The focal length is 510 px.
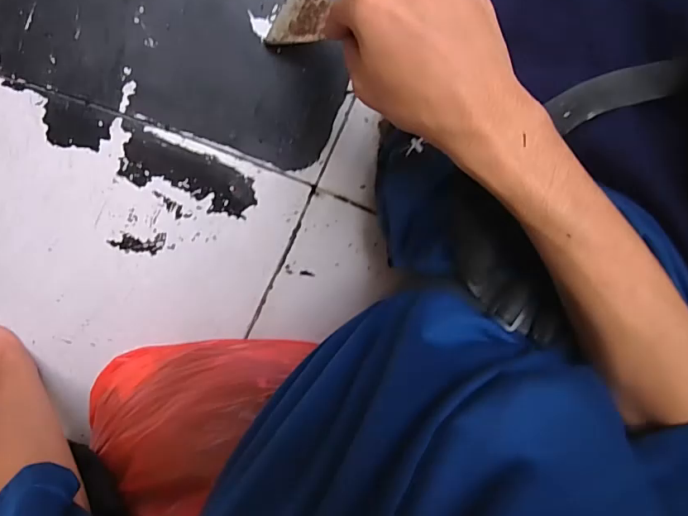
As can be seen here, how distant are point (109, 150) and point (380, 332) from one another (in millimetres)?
302

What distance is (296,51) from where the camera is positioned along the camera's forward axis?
1.346 ft

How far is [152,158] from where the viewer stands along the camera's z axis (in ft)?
1.401

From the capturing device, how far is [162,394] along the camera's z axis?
0.398 metres

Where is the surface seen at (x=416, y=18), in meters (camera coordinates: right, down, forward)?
(0.038, -0.111, 0.217)

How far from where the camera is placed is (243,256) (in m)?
0.473

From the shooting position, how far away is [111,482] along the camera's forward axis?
1.181 feet

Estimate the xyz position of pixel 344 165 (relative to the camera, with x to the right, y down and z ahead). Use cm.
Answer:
(0.2, -8.4, 45.5)

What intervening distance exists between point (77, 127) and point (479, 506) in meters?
0.432

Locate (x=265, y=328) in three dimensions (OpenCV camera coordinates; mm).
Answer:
(-79, 72, 505)

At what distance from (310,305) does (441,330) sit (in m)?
0.244

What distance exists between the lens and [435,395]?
0.227m

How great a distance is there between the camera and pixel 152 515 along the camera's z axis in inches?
12.81

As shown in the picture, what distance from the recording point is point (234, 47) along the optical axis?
402mm

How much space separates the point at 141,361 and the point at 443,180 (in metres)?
0.336

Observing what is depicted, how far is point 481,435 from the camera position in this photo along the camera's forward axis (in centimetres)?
21.4
